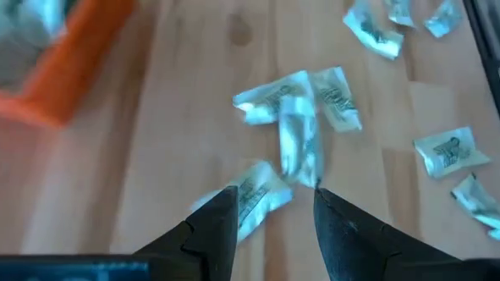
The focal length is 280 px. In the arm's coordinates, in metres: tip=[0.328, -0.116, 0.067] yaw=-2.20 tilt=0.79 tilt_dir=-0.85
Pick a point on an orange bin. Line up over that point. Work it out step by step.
Orange bin: at (45, 102)
Going straight down, the gripper lands at: (248, 228)
Error right in the picture ≈ -0.110 m
Error up in the picture ≈ 0.051 m
Picture right, in the arm's axes = (cos(yaw), sin(yaw)) = (cos(-2.20), sin(-2.20)) = (-0.589, -0.808)
Picture up, in the arm's axes = (-sin(yaw), cos(yaw)) = (0.808, -0.589)
Move = error right × picture right + error up × picture up = -0.110 × (-0.589, -0.808) + 0.051 × (0.808, -0.589) = (0.106, 0.059) m
Target = tip + move = (0.328, -0.116) + (0.106, 0.059) = (0.434, -0.057) m
Distance to move = √(0.106² + 0.059²) = 0.121 m
Lined up to begin with (within 0.02 m)? 0.121 ≥ 0.02, so no
